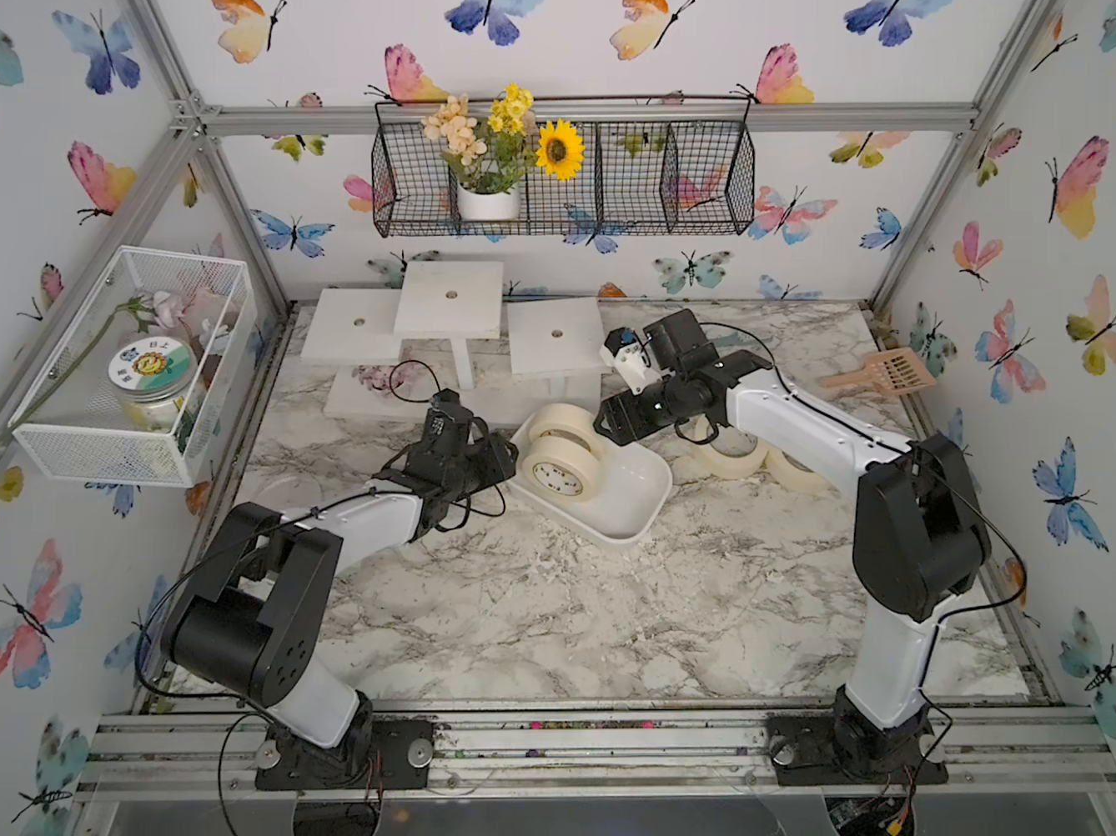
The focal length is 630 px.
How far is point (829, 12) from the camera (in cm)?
86.6
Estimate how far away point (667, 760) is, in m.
0.753
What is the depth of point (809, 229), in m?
1.148
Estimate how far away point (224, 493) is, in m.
1.029
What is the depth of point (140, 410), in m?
0.669
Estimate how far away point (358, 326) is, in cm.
98.8
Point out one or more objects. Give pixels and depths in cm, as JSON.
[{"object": "artificial flower pot", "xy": [489, 172], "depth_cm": 94.7}, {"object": "green lid jar", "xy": [150, 376], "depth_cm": 65.5}, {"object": "aluminium front rail", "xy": [132, 753], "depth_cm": 76.6}]
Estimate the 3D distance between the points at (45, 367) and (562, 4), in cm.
75.5
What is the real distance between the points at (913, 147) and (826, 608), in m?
0.728
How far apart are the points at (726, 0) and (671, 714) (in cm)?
94.0
